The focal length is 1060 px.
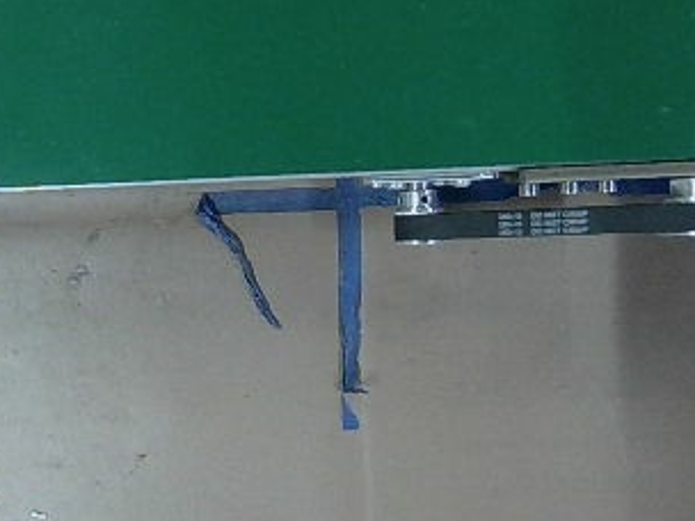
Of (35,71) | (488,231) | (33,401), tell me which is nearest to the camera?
(35,71)

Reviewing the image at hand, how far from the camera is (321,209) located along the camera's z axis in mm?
465

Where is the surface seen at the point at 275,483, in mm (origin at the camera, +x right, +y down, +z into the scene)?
(-32, 99, 470)

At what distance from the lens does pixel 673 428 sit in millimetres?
480

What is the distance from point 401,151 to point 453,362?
11.7 centimetres

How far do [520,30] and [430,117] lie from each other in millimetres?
45

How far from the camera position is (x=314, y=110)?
1.292 feet

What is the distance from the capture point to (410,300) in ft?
1.54

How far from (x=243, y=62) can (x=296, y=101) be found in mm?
24

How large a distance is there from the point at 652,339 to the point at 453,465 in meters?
0.10

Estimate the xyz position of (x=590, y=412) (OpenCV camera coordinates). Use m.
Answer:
(0.107, 0.067, 0.477)

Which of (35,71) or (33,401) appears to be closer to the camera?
(35,71)

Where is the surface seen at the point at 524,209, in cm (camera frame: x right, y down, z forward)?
(6.7, -1.9, 40.9)

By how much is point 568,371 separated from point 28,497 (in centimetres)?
24.5

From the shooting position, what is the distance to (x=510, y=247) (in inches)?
18.54

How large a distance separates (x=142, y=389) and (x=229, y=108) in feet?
0.47

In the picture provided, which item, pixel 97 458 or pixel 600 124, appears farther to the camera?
pixel 97 458

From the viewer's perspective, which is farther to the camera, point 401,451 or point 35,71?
point 401,451

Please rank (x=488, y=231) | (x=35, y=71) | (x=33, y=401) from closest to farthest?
(x=35, y=71), (x=488, y=231), (x=33, y=401)

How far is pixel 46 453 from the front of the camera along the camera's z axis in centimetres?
46.2

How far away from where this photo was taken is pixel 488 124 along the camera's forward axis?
15.66 inches

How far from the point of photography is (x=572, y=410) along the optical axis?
47.6cm

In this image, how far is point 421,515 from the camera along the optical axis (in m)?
0.47
